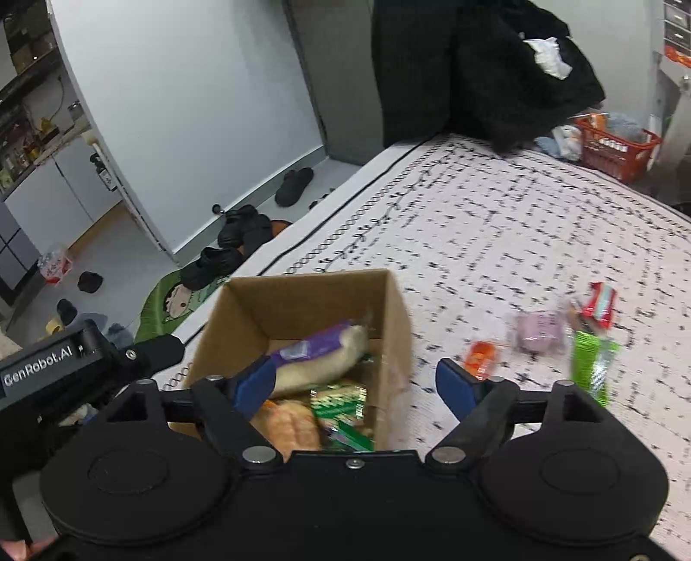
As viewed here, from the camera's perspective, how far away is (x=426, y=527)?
0.128 ft

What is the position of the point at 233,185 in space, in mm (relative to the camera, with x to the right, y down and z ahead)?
(-520, -427, 1275)

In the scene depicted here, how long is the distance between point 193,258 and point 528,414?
1.37 meters

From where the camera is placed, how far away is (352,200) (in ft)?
1.48

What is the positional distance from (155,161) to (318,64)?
79.6 centimetres

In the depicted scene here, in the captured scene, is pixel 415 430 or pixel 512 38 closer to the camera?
pixel 415 430

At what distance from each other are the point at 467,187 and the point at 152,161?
3.626ft

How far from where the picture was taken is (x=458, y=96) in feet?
1.39

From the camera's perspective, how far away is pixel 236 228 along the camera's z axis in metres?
1.18

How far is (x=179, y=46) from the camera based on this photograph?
0.80 metres

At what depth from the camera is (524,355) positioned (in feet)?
0.84

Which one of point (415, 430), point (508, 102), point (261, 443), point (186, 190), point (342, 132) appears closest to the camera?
point (261, 443)

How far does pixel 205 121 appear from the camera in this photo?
3.433 ft

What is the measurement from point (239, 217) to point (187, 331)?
96.2 centimetres

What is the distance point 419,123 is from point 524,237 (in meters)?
0.28

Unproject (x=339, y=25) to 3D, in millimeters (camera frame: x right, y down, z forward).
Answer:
(-60, -997, 944)

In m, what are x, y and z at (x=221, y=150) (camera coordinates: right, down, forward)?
(-0.543, -0.547, 1.157)

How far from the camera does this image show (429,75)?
0.41 m

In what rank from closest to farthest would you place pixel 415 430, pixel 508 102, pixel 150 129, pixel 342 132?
pixel 415 430
pixel 508 102
pixel 150 129
pixel 342 132

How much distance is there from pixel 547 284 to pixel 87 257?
2315 millimetres

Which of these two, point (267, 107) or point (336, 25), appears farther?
point (267, 107)

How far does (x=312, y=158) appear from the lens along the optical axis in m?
1.51

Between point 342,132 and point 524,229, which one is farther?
point 342,132
